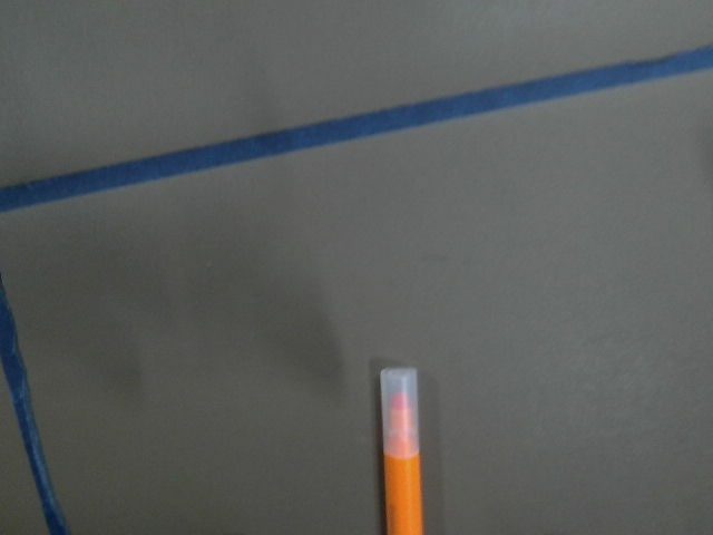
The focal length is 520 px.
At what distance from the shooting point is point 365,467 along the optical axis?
0.233 metres

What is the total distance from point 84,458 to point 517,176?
0.742ft

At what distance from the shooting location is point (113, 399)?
225 mm

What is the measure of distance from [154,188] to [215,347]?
0.072 metres

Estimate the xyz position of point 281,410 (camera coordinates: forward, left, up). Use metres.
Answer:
(0.229, 0.033, -0.062)

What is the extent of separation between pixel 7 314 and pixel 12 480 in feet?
0.240

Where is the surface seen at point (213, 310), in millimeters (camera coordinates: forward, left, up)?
(224, 62, -17)

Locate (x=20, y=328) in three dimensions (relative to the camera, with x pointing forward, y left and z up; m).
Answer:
(0.221, 0.144, -0.025)

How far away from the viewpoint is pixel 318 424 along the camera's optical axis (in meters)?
0.230

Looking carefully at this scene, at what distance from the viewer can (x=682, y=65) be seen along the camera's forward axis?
226mm

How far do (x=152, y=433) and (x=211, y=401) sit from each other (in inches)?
1.15

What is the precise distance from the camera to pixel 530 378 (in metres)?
0.233

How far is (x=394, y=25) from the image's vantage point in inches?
8.64

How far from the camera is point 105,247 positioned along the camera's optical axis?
22.0cm

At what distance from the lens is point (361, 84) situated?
220 millimetres

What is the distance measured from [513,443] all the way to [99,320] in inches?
7.49

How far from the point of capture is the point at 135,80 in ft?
0.708

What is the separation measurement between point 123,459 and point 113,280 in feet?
0.260
